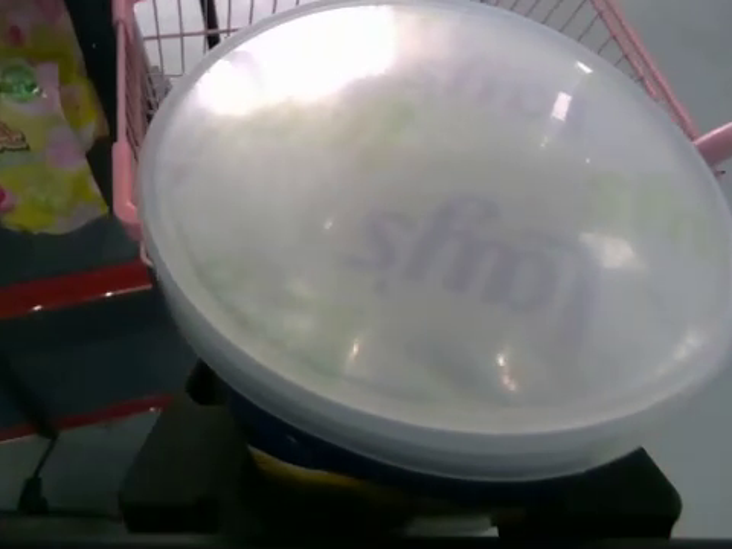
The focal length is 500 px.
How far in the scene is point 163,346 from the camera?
0.917 meters

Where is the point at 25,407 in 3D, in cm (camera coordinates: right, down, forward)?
(-60.6, 23.8, 83.3)

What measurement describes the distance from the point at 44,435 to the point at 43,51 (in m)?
0.688

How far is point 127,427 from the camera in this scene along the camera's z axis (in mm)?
892

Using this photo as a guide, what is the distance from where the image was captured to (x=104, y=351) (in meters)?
0.892

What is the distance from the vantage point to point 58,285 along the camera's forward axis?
0.554 meters

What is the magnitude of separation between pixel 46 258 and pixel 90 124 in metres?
0.170

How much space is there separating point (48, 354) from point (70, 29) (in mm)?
617

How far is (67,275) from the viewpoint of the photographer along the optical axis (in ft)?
1.809

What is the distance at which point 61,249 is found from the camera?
55.7 cm

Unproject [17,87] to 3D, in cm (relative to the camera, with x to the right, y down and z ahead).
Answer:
(-31.9, -17.1, 42.9)

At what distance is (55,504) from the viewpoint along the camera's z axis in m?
0.843

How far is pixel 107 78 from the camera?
54.6 cm

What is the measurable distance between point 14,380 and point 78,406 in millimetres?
125

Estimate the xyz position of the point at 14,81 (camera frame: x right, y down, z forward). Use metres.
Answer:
(-0.321, -0.176, 0.427)

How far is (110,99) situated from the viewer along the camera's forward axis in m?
0.569

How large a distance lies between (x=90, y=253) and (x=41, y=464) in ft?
1.739
